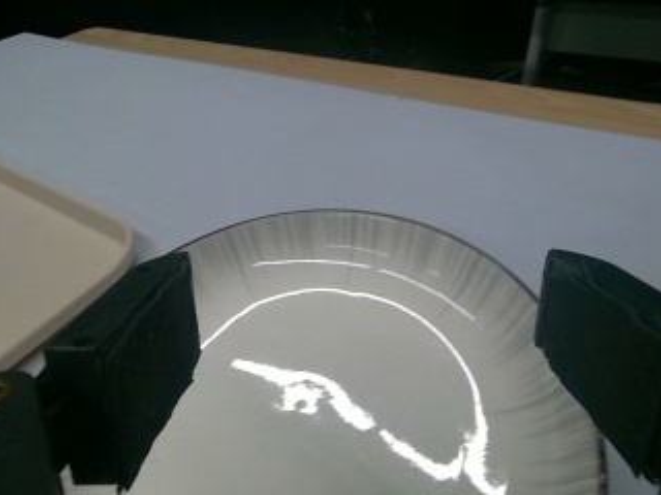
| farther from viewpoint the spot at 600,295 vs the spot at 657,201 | the spot at 657,201 |
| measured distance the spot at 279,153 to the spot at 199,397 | 18.7 cm |
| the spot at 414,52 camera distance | 165.1 cm |
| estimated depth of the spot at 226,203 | 28.0 cm |
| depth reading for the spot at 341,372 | 18.2 cm |
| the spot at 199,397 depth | 17.9 cm |
